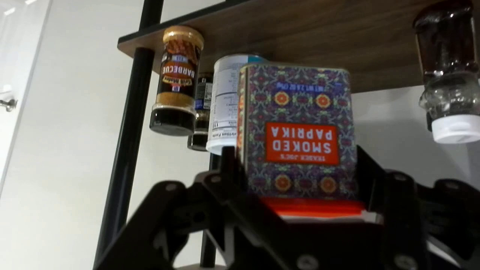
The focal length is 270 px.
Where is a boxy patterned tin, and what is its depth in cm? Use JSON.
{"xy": [297, 149], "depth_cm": 13.2}
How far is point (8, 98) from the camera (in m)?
1.330
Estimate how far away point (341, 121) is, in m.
0.139
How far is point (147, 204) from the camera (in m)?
0.103
